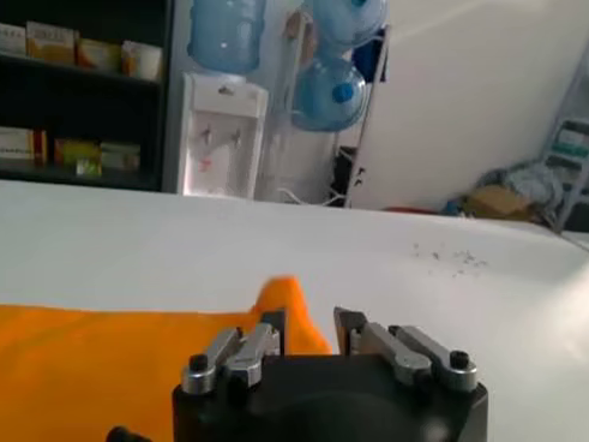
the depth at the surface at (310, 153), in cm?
Around 197.9 cm.
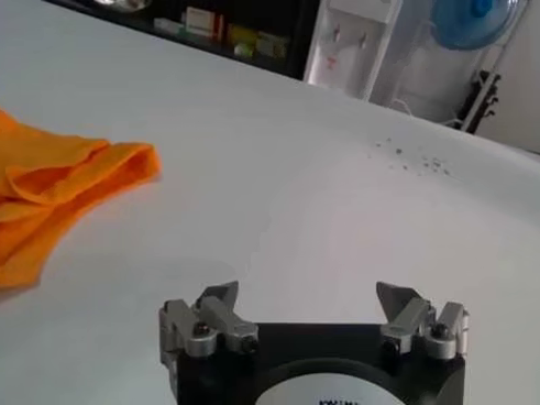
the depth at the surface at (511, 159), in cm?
Around 55.4 cm.
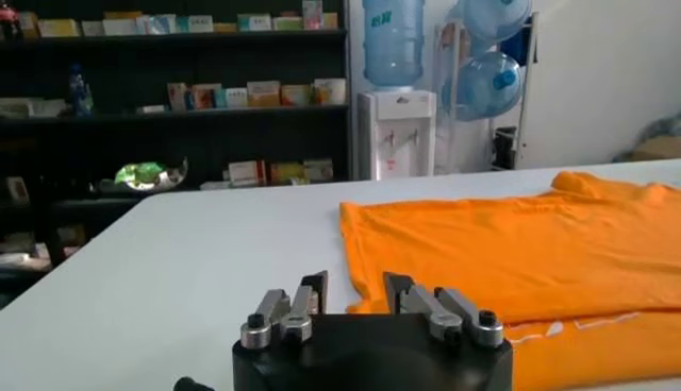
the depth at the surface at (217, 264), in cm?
Around 37.2 cm.
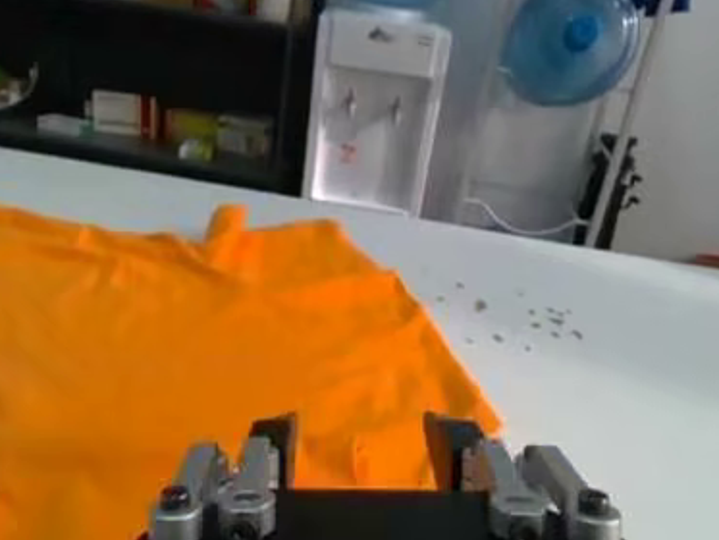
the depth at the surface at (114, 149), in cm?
Around 170.9 cm.
